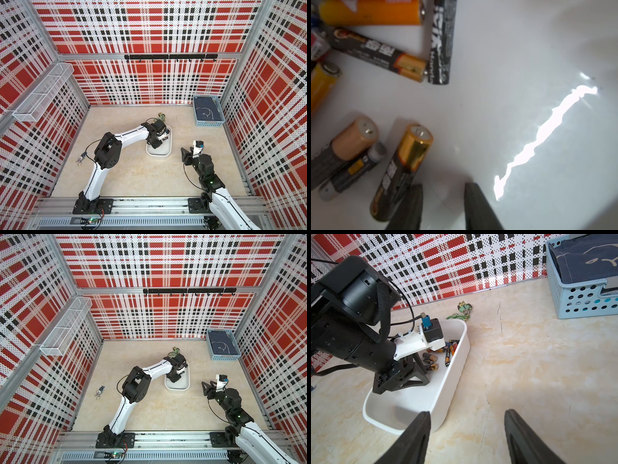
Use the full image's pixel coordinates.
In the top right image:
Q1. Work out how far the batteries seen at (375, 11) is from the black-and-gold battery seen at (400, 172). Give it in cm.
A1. 6.8 cm.

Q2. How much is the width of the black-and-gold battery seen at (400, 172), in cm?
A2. 1.4 cm.

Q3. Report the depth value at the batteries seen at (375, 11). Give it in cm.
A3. 7.6 cm.

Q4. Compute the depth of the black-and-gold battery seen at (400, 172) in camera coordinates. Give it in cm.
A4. 8.3 cm.

